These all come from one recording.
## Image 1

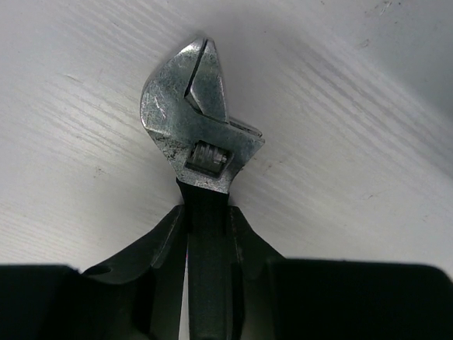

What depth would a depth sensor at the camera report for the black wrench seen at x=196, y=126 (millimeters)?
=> Roughly 120 mm
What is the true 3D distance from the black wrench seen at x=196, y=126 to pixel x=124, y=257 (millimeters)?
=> Roughly 58 mm
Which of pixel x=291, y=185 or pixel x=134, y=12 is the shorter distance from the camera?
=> Pixel x=134, y=12
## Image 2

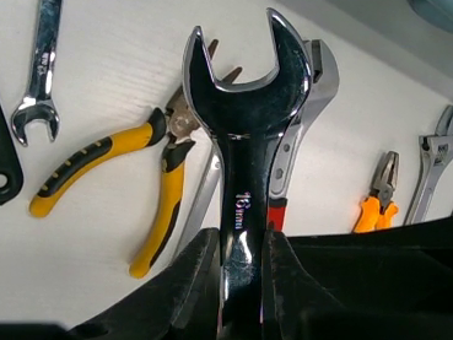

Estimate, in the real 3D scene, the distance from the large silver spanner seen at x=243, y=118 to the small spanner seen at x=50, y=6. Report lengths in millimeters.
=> Roughly 182 mm
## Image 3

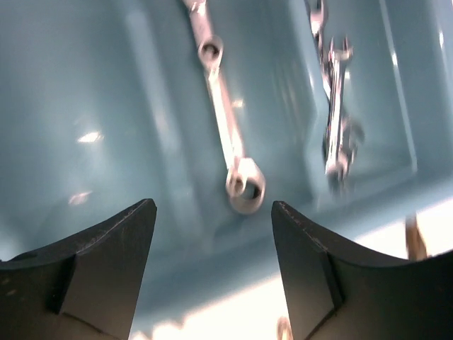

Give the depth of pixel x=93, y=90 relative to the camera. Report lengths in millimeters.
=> Roughly 220 mm
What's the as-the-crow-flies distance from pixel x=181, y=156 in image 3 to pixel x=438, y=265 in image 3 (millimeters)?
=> Roughly 212 mm
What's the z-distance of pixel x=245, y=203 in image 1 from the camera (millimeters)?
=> Roughly 148 mm
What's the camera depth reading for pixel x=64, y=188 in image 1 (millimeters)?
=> Roughly 138 mm
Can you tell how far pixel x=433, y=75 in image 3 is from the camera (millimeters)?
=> Roughly 242 mm
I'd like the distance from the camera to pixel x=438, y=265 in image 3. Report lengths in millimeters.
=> Roughly 39 mm
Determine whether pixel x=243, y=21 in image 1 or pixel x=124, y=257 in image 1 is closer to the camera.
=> Pixel x=124, y=257 in image 1
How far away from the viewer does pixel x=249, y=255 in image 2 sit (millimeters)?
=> Roughly 139 mm
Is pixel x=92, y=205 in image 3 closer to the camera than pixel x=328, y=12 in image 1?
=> No
